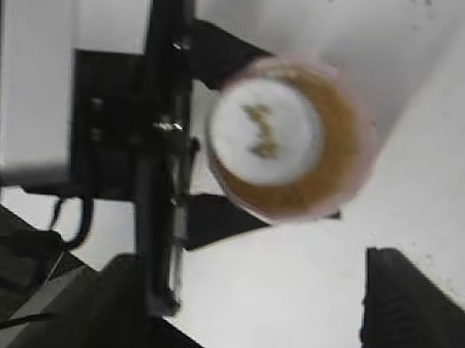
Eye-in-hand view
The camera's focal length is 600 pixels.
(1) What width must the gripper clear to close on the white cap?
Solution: 1.2 inches
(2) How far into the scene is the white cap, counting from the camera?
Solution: 6.4 inches
